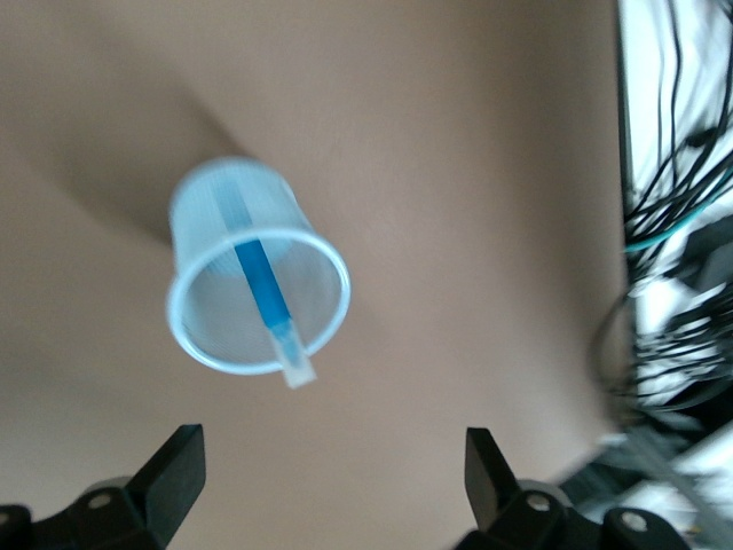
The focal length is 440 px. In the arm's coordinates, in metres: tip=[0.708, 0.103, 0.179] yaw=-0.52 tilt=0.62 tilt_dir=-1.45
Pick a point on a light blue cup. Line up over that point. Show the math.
Light blue cup: pixel (254, 288)
Where the gripper would land: (276, 296)
Gap right in the image ≈ -0.010 m
Gap up in the image ≈ 0.005 m
Image right, in the arm's axes = (cos(yaw), sin(yaw)) = (cos(-0.52), sin(-0.52)) = (0.868, -0.497)
Image up, in the arm's axes = (-sin(yaw), cos(yaw)) = (0.497, 0.868)
Move = gap right * image right + gap up * image up = -0.010 * (0.868, -0.497) + 0.005 * (0.497, 0.868) = (-0.006, 0.009) m
Target = tip + move = (0.708, 0.103) + (-0.006, 0.009) = (0.702, 0.112) m
Distance to move = sqrt((-0.006)^2 + 0.009^2) = 0.011 m
Lined up already (within 0.02 m)? 0.011 < 0.02, so yes
